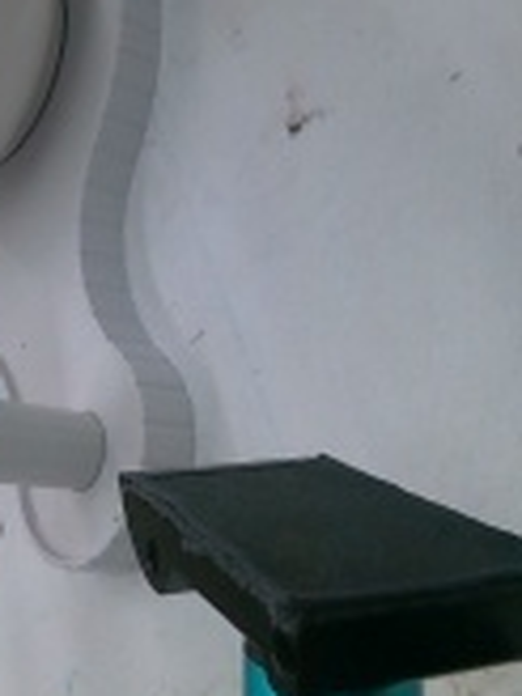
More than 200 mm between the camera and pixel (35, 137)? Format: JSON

{"value": true}

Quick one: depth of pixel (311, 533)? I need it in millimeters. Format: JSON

{"value_mm": 87}

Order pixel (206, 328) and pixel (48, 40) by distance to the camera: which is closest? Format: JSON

{"value": "pixel (206, 328)"}

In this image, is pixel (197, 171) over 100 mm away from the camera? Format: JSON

{"value": true}

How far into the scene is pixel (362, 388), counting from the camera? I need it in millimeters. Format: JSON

{"value_mm": 188}

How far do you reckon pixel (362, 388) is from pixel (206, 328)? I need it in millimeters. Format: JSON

{"value_mm": 54}

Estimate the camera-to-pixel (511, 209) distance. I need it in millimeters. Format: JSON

{"value_mm": 170}

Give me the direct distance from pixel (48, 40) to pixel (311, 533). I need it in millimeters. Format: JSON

{"value_mm": 220}

